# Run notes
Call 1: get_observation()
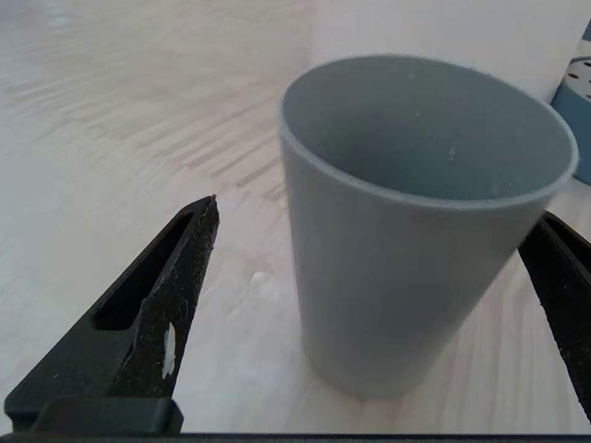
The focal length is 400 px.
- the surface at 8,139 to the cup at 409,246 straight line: 14.3 in
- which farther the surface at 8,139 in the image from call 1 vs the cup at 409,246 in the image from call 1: the surface at 8,139 in the image from call 1
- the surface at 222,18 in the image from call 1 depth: 21.9 in
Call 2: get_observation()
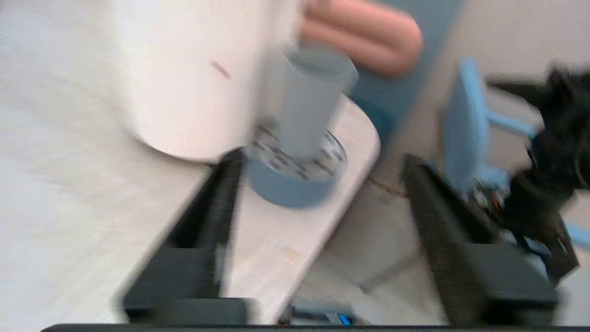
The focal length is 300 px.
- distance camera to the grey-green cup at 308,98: 12.3 in
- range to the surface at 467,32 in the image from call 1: 9.7 in
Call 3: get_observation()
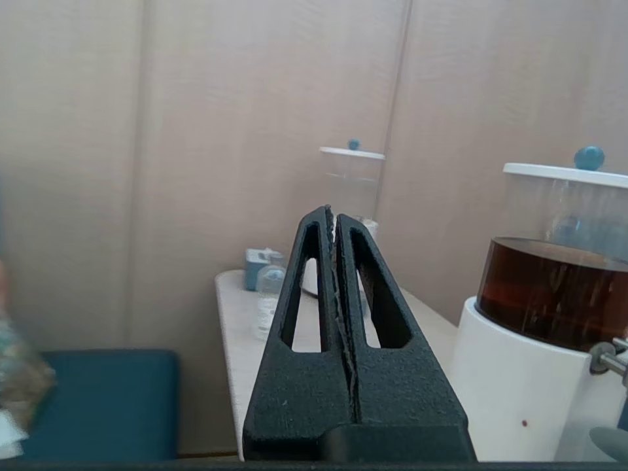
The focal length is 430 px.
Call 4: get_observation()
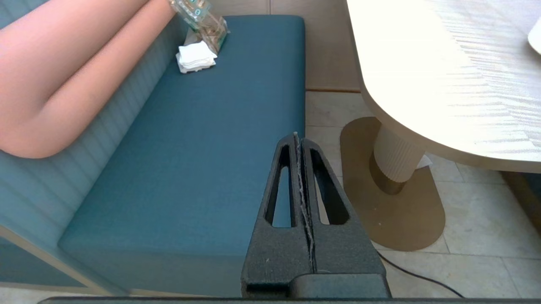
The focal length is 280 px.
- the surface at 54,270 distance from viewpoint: 28.8 in
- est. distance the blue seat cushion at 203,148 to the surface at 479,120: 24.2 in
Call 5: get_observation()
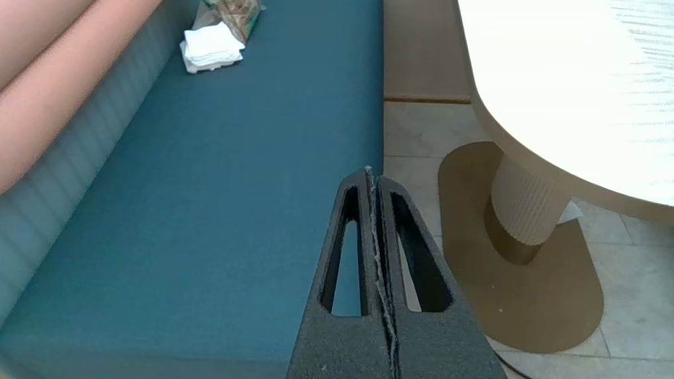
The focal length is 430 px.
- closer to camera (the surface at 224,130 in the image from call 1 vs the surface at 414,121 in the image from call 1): the surface at 414,121 in the image from call 1
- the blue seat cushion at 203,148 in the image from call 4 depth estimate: 30.1 in
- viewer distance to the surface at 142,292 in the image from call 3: 56.3 in
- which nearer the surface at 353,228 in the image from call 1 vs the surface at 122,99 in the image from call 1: the surface at 353,228 in the image from call 1
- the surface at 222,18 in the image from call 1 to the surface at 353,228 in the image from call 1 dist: 21.3 in
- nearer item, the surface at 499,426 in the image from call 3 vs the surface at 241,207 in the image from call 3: the surface at 499,426 in the image from call 3
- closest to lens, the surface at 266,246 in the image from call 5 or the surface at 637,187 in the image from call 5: the surface at 637,187 in the image from call 5
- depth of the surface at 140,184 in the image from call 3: 52.4 in
